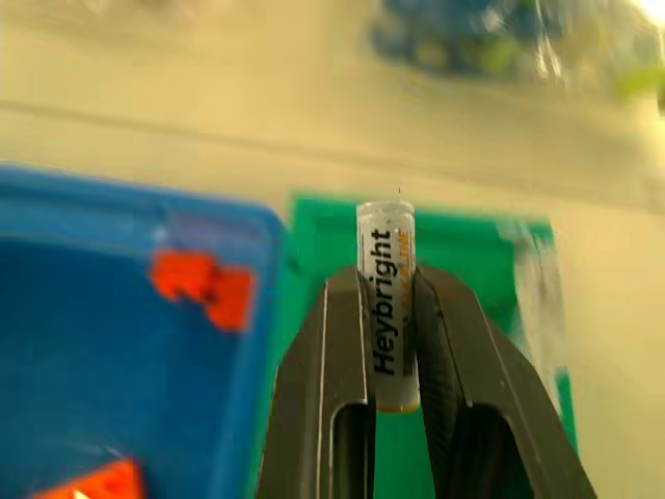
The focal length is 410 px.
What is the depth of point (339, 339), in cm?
6.6
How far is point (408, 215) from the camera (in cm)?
9.3
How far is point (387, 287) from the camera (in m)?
0.087
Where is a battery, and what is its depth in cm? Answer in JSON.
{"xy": [387, 300], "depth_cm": 8.7}
